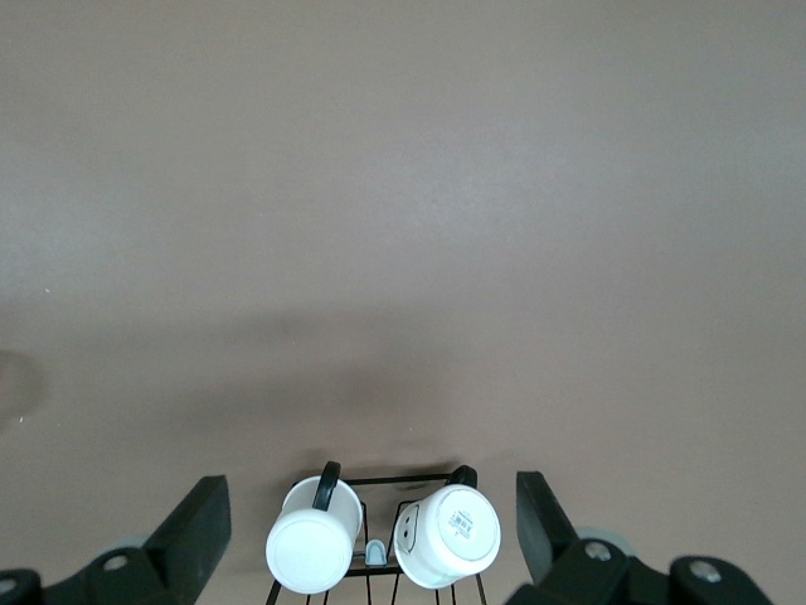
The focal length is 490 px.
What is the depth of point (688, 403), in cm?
62.2
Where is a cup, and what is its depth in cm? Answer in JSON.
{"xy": [315, 532], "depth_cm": 47.5}
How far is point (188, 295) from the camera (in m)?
0.595
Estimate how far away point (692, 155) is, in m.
0.579
